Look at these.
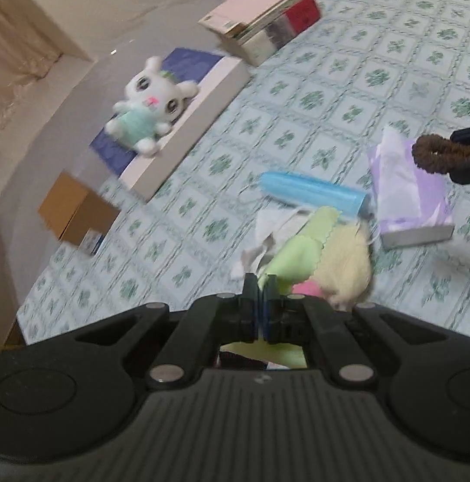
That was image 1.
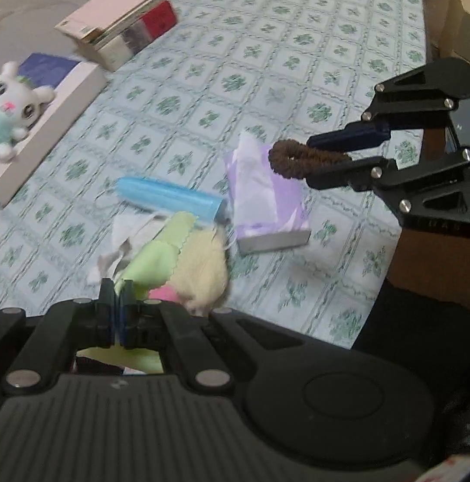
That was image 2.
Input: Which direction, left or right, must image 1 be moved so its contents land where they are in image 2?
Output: left
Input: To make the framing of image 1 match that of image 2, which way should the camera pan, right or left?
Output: right
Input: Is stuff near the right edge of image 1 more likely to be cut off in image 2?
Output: no
